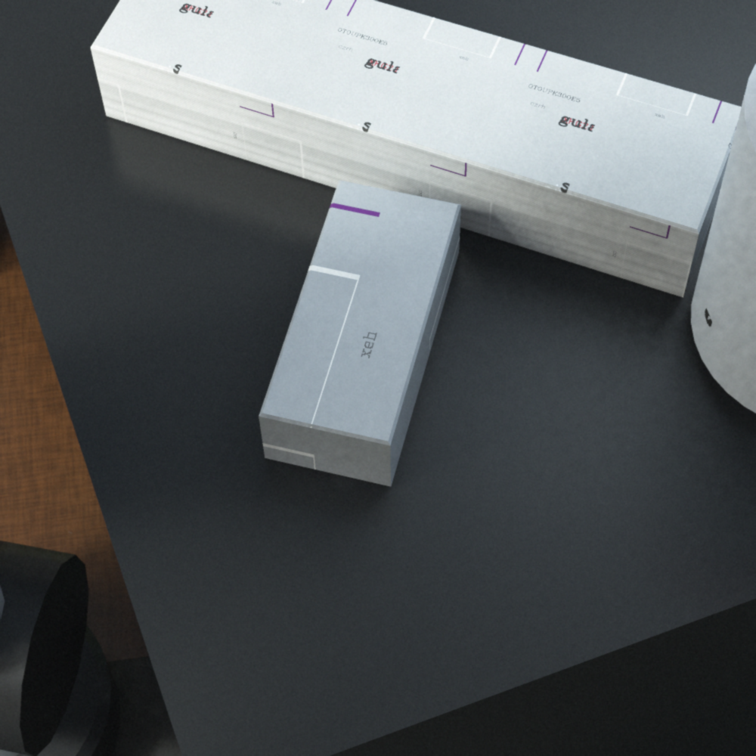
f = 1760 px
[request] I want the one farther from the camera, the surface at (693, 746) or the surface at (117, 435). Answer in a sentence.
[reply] The surface at (693, 746), it's more distant.
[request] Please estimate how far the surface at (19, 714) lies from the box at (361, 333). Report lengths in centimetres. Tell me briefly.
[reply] Estimated: 21.0 cm.
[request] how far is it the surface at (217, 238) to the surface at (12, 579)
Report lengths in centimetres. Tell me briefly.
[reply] Around 15.8 cm, point to point.
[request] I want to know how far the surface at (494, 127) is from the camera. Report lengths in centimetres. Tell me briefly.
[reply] Looks like 51.8 cm.
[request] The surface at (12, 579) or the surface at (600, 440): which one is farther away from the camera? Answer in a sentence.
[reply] The surface at (12, 579) sits farther back.
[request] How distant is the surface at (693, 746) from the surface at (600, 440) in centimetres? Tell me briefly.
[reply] Approximately 13.7 cm.
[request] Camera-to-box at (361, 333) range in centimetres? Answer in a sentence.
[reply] It's about 49.2 cm away.
